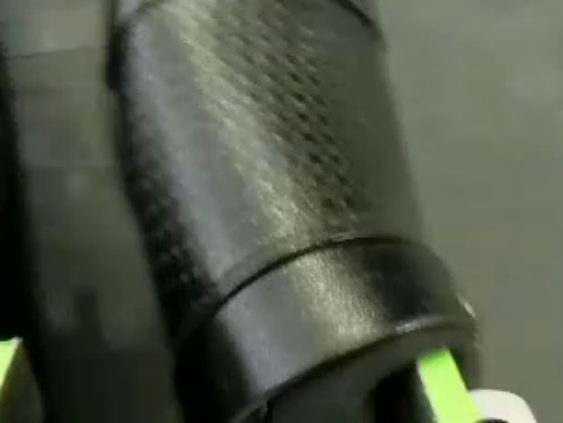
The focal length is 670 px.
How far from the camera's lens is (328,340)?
0.110 metres

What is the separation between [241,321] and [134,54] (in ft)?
0.213

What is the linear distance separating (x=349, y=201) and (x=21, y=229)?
13.6cm

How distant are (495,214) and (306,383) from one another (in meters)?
0.143

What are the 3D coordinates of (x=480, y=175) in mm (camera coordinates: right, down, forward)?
(70, -12, 230)

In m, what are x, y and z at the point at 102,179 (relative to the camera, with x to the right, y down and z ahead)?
(-0.060, -0.011, 0.221)

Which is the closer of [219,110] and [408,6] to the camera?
[219,110]

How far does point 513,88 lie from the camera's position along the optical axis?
227 mm

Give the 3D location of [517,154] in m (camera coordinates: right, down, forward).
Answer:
(0.084, -0.019, 0.230)

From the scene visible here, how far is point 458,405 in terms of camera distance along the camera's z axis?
0.108 meters

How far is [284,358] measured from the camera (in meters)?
0.111

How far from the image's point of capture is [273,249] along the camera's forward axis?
11.9cm

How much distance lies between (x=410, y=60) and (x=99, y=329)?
142 millimetres

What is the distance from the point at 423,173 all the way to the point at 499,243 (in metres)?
0.038

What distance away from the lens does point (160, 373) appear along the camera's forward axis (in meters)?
0.228

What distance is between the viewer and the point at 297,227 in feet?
0.395

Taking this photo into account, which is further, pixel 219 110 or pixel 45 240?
pixel 45 240

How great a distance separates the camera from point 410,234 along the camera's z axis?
0.425ft

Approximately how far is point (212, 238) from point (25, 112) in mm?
125

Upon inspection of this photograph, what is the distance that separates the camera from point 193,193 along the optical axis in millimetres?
128
